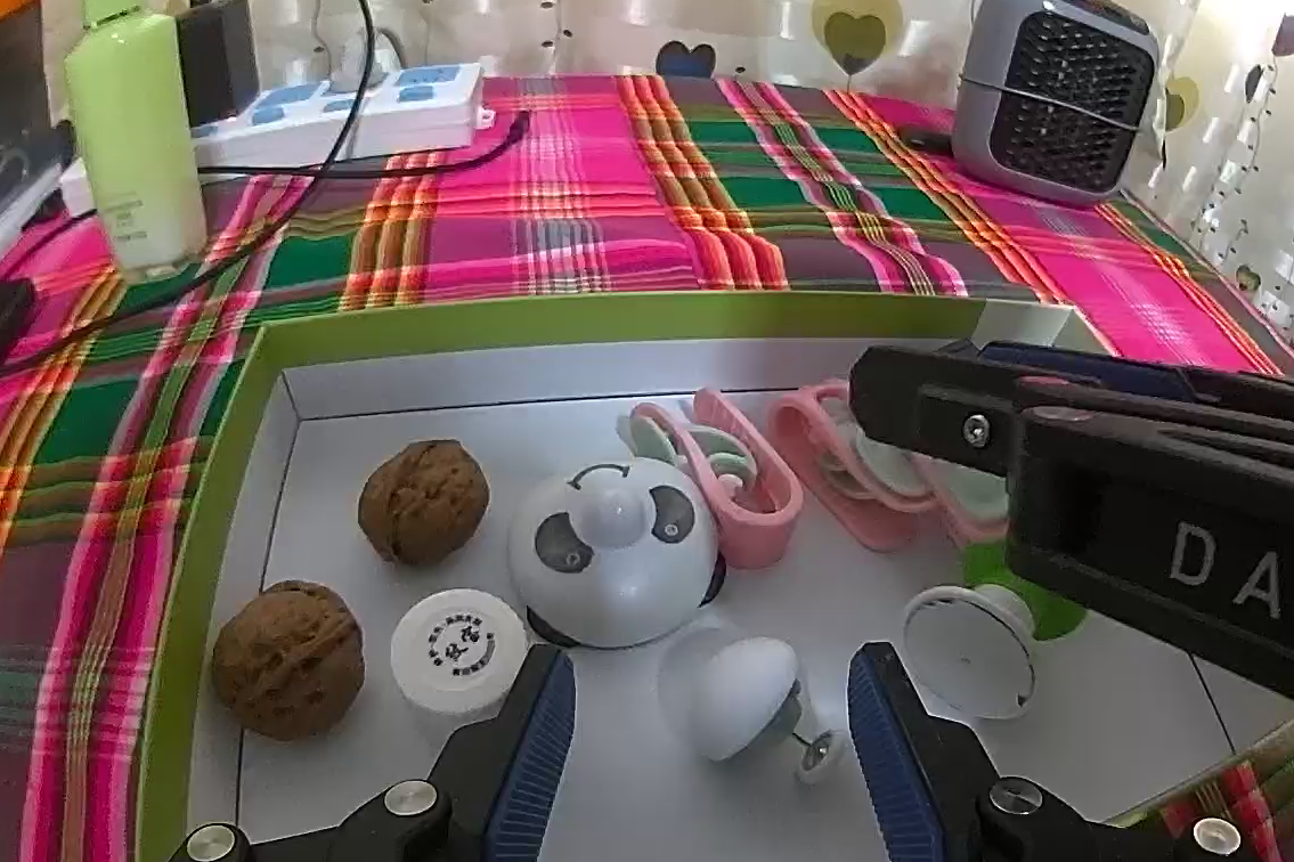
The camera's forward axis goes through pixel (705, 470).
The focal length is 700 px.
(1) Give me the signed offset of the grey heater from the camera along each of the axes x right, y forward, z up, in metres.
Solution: (0.185, 0.301, 0.217)
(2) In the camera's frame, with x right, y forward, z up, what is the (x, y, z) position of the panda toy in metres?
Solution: (-0.019, 0.138, -0.015)
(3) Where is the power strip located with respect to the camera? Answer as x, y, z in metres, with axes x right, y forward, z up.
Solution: (-0.136, 0.288, 0.174)
